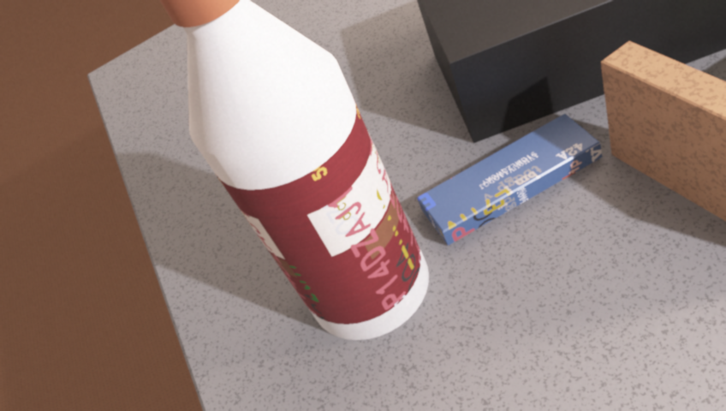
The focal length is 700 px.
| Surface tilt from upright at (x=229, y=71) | 28 deg |
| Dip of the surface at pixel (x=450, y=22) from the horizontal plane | 0 deg |
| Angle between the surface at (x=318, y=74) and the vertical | 28 deg |
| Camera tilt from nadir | 47 deg |
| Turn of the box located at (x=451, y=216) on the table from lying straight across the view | 23 deg |
